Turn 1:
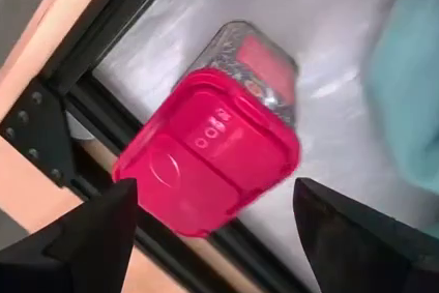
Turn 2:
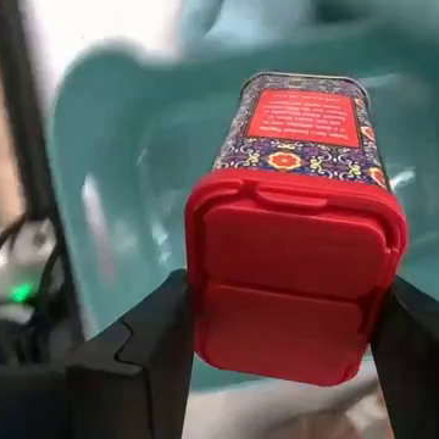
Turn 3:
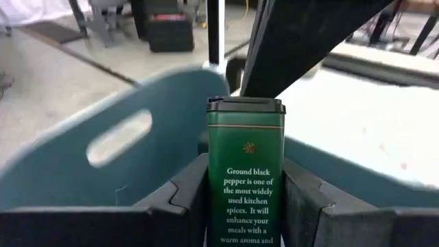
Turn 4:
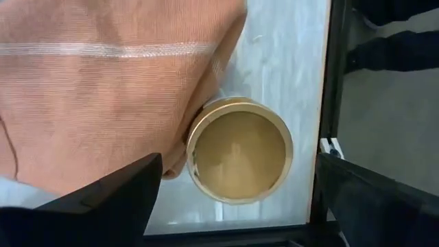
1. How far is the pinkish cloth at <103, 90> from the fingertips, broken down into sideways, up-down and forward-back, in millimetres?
79 millimeters to the left, 30 millimeters up and 33 millimeters forward in the hand's frame.
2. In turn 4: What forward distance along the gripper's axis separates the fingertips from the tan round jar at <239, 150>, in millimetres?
Looks like 26 millimeters.
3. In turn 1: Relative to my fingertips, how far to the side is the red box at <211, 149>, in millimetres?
That's 3 millimeters to the left.
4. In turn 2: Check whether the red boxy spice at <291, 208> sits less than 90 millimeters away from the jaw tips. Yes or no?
yes
